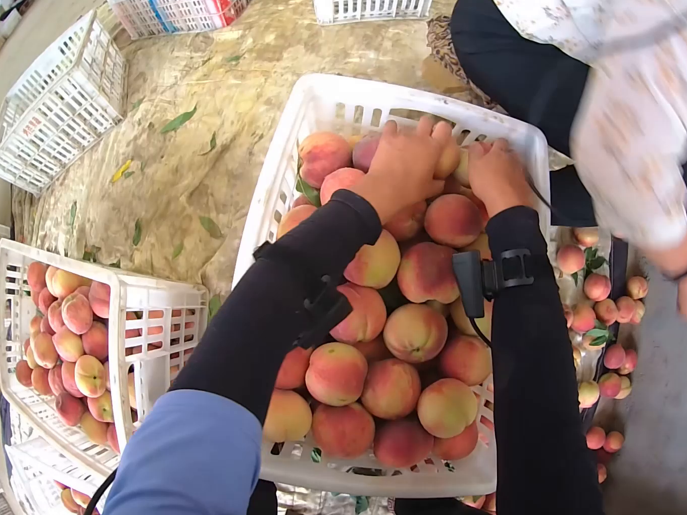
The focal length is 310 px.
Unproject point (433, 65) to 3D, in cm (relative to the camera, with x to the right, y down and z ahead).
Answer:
(17.5, -41.0, 54.4)

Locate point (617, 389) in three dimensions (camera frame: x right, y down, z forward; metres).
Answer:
(0.699, 0.356, 0.514)

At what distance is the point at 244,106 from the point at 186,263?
1.326 feet

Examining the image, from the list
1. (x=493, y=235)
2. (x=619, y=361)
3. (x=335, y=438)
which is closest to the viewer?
(x=493, y=235)

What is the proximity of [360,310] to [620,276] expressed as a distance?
30.77 inches

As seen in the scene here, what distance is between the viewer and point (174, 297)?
0.488m

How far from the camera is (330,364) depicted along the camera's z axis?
1.095 ft

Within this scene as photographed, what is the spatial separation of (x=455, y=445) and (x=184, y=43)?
4.051 feet

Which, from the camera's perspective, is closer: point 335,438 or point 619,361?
point 335,438

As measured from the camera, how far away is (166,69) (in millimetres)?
718

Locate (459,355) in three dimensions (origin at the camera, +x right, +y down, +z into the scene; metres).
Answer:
(0.143, 0.124, 0.356)

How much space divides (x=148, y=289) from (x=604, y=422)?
3.715ft

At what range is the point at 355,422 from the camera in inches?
13.13

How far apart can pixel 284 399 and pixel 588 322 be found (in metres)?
0.666

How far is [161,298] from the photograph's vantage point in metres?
0.438

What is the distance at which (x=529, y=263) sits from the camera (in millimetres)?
250

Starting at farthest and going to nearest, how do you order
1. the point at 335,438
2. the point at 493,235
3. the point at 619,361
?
1. the point at 619,361
2. the point at 335,438
3. the point at 493,235

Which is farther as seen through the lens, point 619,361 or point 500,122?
point 619,361

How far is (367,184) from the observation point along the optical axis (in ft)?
1.093

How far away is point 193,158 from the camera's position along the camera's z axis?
66.2 cm

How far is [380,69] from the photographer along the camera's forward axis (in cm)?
68.3

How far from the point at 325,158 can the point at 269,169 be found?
0.087m

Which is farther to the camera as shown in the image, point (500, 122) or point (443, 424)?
point (500, 122)
